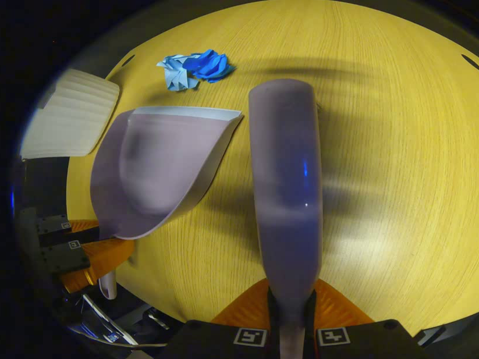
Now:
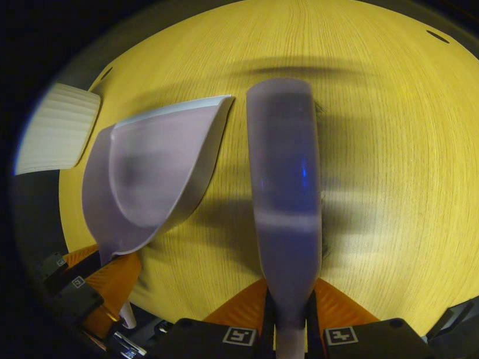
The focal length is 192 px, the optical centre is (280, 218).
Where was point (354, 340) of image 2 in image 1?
on the gripper
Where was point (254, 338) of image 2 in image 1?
on the gripper
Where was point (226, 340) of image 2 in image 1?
on the gripper
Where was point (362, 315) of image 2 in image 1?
on the gripper
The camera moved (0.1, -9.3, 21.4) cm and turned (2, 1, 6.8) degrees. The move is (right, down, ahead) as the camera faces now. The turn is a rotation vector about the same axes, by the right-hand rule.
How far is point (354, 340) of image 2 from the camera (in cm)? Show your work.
Same point in image 1: it moves with the camera, so can't triangulate
Depth by eye ≈ 5.8 cm
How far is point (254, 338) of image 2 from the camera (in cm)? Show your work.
Same point in image 1: it moves with the camera, so can't triangulate
Depth by eye ≈ 6.3 cm
